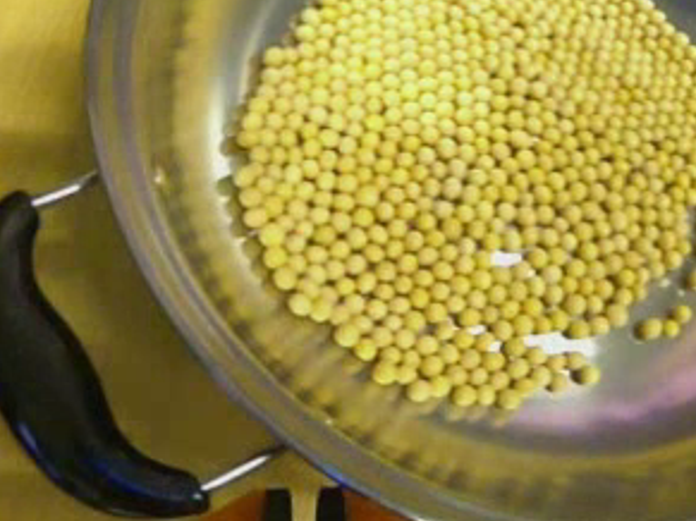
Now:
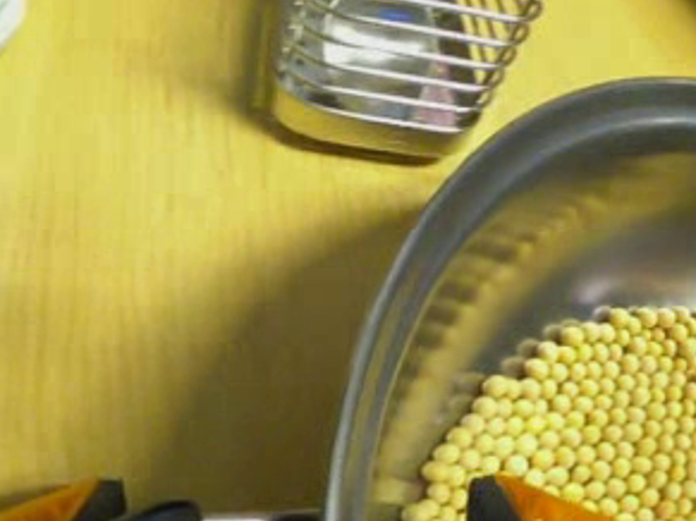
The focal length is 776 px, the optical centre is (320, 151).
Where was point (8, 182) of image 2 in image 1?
out of view
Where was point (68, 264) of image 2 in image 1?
out of view
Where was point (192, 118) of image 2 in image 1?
out of view
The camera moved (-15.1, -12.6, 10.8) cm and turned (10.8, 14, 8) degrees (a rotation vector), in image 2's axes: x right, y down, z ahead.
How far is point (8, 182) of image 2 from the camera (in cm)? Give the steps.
In image 1: out of view, so can't triangulate
Estimated depth ≈ 20.8 cm
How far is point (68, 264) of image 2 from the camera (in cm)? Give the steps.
In image 1: out of view, so can't triangulate
Estimated depth ≈ 19.5 cm
